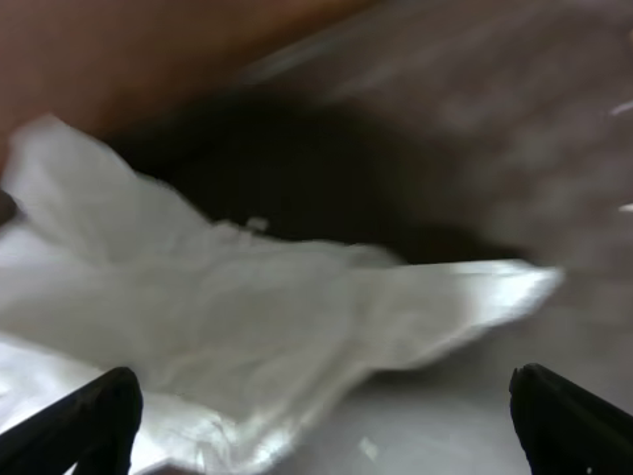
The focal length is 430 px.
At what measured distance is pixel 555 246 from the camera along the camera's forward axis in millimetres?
131

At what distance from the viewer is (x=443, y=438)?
128 millimetres

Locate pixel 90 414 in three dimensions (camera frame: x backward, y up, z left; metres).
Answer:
(-0.079, -0.032, 0.041)

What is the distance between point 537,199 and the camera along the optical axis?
13.2cm

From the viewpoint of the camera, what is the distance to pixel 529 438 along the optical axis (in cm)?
8.7

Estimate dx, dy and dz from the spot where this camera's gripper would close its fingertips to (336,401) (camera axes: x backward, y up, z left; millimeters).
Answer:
(-34, -16, -5)

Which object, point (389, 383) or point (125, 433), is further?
point (389, 383)

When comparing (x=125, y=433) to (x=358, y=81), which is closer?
(x=125, y=433)

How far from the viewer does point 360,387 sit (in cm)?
12.9

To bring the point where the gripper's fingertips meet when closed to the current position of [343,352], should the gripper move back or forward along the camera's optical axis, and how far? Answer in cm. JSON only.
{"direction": "forward", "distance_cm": 3.0}

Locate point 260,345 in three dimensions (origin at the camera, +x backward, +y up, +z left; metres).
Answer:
(-0.126, -0.031, 0.016)

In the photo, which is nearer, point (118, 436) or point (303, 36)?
point (118, 436)

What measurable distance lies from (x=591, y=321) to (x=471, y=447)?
0.177 ft

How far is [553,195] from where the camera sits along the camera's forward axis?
132mm

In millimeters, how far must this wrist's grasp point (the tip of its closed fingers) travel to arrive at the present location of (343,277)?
39

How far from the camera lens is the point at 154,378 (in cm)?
12.3

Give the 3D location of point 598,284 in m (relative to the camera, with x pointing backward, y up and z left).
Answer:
(-0.130, -0.015, -0.088)

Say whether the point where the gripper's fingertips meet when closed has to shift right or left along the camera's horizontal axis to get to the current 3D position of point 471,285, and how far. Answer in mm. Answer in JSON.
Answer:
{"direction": "right", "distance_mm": 44}

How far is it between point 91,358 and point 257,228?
0.060 m

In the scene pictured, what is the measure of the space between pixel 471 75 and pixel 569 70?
3.2cm

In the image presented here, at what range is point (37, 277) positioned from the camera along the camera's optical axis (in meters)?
0.126

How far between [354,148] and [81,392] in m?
0.095

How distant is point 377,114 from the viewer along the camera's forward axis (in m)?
0.134

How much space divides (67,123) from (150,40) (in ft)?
0.125

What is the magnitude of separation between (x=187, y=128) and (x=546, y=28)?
0.118 m
